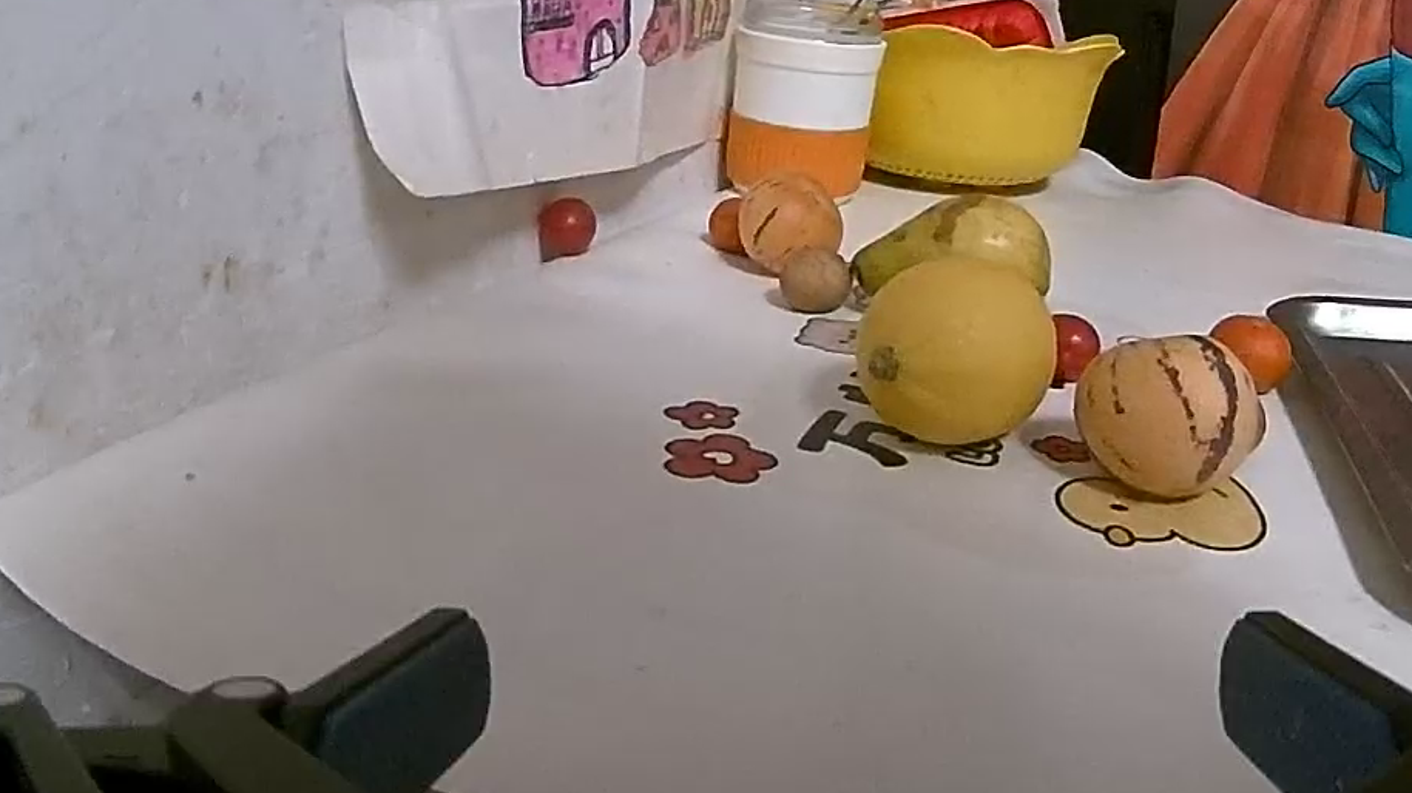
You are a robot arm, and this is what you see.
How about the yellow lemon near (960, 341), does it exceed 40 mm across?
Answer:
Yep.
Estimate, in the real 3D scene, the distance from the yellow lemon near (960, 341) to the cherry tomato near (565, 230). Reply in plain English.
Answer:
Around 213 mm.
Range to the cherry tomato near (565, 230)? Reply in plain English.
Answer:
Roughly 462 mm.
